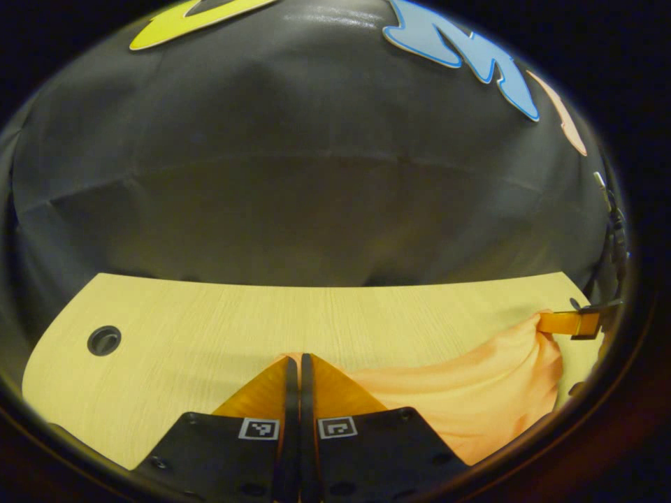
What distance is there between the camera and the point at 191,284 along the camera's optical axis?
256 mm

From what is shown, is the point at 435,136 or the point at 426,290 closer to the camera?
the point at 435,136

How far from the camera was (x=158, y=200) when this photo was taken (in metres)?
0.196

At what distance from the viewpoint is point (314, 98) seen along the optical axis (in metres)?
0.172

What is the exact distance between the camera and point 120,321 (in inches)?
6.39

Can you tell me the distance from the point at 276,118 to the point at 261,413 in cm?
25.5

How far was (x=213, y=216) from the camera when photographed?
0.222m

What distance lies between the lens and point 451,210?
0.842ft

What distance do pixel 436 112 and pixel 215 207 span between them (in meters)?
0.281

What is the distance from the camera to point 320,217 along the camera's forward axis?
9.53 inches

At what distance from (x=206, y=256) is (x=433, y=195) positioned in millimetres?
290

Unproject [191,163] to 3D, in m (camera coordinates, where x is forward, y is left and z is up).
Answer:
(0.184, 0.147, 0.110)

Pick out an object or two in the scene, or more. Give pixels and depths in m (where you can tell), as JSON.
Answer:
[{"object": "orange shirt", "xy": [470, 405]}, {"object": "light wooden table", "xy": [212, 328], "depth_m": 0.198}]

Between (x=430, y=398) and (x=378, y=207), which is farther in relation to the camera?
(x=378, y=207)

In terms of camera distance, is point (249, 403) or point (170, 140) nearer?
point (249, 403)

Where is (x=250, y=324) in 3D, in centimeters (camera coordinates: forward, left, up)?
(21.4, 8.8, -8.9)

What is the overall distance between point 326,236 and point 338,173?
82 mm

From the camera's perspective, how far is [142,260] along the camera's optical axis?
0.231 meters
